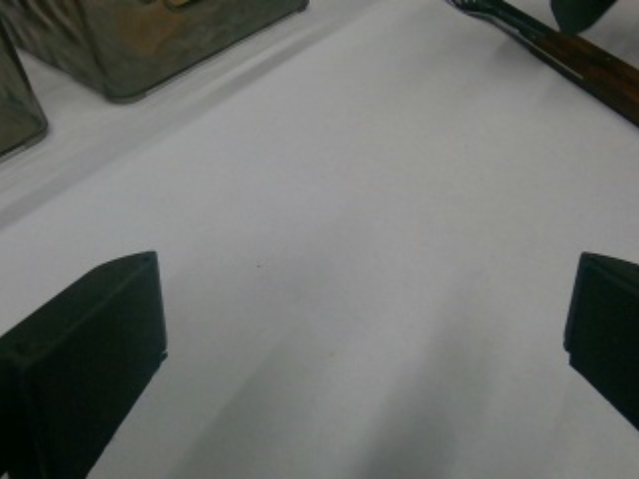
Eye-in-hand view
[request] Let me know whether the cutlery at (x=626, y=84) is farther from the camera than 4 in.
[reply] yes
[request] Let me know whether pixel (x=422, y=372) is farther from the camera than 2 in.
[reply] yes
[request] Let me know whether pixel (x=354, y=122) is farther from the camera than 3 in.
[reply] yes
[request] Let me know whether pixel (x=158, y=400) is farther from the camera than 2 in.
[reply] yes
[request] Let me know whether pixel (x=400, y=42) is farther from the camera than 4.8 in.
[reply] yes
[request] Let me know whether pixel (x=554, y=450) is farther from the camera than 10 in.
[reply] no
